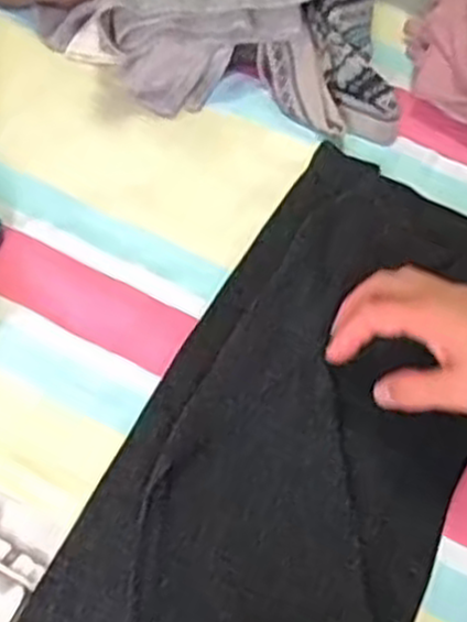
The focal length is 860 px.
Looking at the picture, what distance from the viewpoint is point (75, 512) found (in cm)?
53.0

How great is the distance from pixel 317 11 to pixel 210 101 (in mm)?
113

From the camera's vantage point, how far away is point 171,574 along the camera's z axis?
50.6 centimetres

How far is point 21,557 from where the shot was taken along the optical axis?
0.516m

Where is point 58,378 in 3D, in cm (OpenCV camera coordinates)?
(-11.6, 4.5, 57.8)

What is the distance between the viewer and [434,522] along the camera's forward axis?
1.710 ft

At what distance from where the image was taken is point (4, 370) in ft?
1.913

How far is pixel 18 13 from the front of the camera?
749mm

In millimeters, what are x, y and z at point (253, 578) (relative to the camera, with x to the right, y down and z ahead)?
(12, 158, 507)

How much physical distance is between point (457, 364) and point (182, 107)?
1.141 feet

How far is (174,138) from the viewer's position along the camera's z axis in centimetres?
68.5

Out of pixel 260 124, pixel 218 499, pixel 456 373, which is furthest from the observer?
pixel 260 124

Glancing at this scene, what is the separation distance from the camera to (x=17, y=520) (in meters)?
0.527

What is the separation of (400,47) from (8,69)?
340 millimetres

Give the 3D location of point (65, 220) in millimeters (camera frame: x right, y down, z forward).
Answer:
(-124, -67, 640)

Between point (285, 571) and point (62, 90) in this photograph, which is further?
point (62, 90)

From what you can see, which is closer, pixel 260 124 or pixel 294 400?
pixel 294 400

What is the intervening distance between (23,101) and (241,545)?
1.324 feet

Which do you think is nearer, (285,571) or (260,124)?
(285,571)

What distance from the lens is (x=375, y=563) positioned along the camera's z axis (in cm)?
51.1

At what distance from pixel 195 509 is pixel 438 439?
0.159m

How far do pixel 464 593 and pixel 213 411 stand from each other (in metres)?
0.188

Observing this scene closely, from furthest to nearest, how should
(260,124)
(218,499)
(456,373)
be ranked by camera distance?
(260,124)
(218,499)
(456,373)
